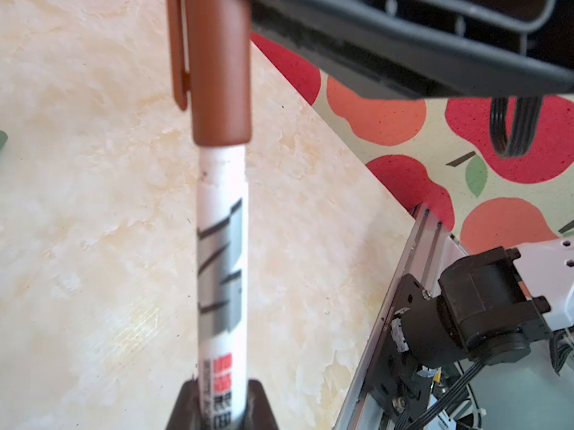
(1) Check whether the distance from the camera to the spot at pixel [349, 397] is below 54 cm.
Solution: Yes
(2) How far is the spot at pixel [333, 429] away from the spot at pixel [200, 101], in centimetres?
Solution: 37.0 cm
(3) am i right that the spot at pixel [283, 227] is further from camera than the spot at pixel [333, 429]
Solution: Yes
